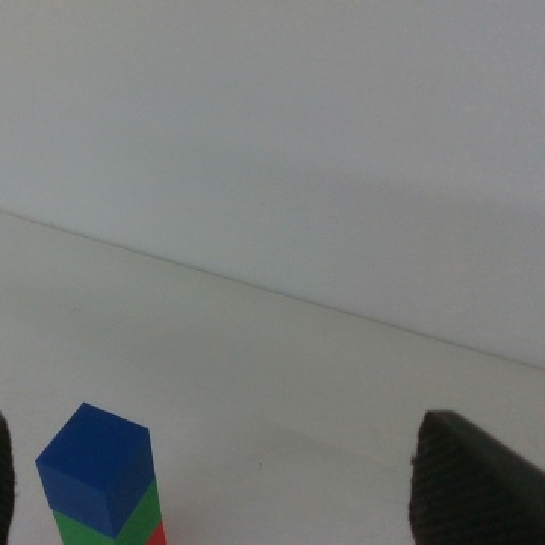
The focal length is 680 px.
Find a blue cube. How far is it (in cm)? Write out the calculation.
Pixel: (91, 457)
Edges: (65, 513), (128, 421)
Apparent size = √((128 − 65)² + (513 − 421)²) = 112 px
True size ≈ 6.9 cm
Distance = focal length × true size / apparent size = 680 × 6.9 / 112 = 41.9 cm
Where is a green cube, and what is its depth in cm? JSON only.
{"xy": [135, 521], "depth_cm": 41.6}
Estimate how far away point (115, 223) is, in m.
0.809
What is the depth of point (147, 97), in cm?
67.6
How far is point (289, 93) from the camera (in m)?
0.599
